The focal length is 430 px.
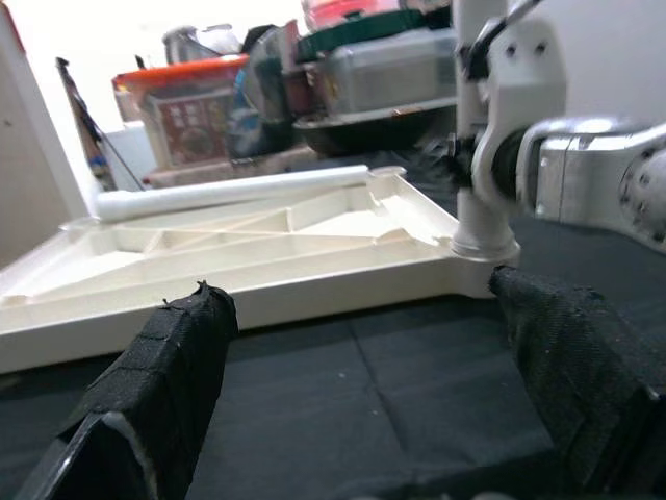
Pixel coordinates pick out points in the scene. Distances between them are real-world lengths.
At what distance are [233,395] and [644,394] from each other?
23.9cm

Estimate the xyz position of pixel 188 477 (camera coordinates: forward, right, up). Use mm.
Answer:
(76, -27, -41)

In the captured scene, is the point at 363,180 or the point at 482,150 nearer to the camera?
the point at 482,150

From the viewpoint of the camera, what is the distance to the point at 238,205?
1.821 ft

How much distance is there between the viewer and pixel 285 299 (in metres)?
0.316

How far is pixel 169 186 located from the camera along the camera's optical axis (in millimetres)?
1179

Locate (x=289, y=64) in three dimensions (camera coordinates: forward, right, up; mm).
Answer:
(1229, -136, 542)

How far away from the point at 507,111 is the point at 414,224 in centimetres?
20.8

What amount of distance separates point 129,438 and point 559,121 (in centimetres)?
24.8

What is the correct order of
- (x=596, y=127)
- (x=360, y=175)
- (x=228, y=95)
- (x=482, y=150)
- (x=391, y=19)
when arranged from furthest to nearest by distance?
(x=228, y=95) → (x=391, y=19) → (x=360, y=175) → (x=482, y=150) → (x=596, y=127)

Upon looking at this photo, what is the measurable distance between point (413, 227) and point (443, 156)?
145 mm

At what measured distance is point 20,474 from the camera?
9.11 inches

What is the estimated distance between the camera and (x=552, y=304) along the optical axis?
8.0 cm

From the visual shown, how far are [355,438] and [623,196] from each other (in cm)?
17.7

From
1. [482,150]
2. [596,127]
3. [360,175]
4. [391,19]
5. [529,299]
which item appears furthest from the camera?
[391,19]

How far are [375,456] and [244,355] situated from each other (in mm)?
127

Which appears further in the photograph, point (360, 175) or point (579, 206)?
point (360, 175)

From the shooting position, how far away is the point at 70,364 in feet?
1.058

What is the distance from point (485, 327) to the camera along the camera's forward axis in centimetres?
29.6

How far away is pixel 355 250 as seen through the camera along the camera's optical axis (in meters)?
0.339

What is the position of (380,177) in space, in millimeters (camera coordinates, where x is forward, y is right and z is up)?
(565, 59, 96)

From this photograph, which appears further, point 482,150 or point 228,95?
point 228,95

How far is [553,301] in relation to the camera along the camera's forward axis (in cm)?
8.0
